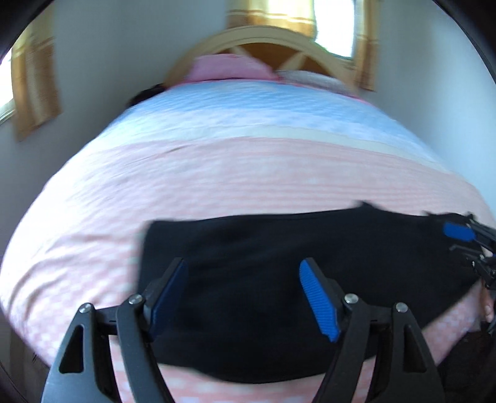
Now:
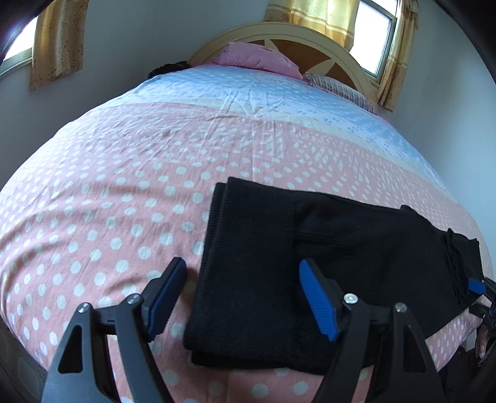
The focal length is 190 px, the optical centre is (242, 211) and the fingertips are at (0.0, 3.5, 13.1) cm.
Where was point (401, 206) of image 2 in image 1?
[356, 204]
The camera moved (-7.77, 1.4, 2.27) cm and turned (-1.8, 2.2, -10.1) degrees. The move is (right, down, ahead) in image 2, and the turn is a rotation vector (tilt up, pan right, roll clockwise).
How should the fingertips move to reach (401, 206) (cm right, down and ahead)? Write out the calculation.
In image 1: (356, 204)
Lens distortion: too large to triangulate
Depth ≈ 20.3 cm
Right of the camera ≈ 23.1 cm
Down from the camera ≈ -0.7 cm
Offset = (right, down, depth) - fingertips = (23.1, -0.7, 20.3) - (0.0, 3.5, 13.1) = (23.1, -4.2, 7.2) cm
Between the fingers? no
